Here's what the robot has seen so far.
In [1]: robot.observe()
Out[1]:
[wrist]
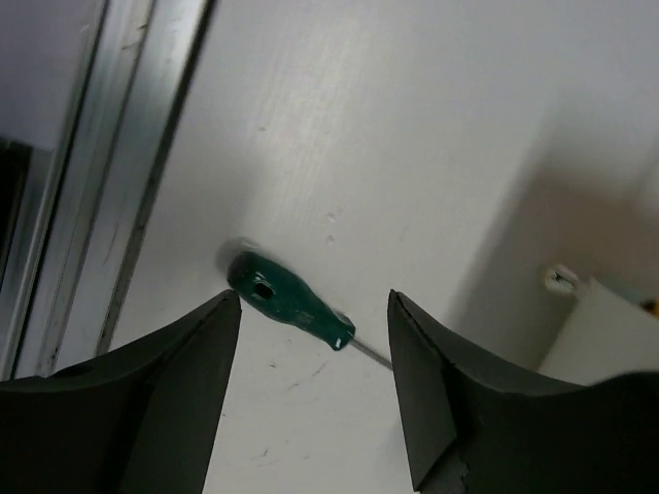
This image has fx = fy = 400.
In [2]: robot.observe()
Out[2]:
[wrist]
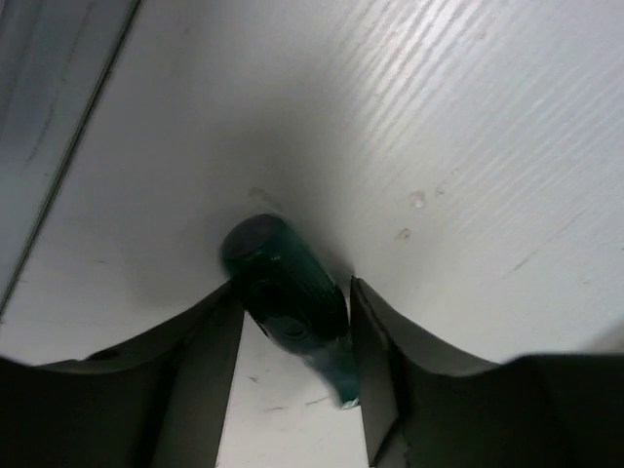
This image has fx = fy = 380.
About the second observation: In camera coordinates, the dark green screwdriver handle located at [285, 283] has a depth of 4.8 in.
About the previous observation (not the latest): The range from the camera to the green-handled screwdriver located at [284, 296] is 9.4 in.
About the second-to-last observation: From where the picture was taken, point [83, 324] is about 9.1 in away.
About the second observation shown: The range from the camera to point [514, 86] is 4.4 in.
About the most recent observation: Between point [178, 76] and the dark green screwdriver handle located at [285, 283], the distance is 2.7 in.
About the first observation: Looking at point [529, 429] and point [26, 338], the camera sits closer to point [529, 429].
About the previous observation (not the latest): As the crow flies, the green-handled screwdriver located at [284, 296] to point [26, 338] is 5.7 in.
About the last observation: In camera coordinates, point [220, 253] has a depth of 5.4 in.
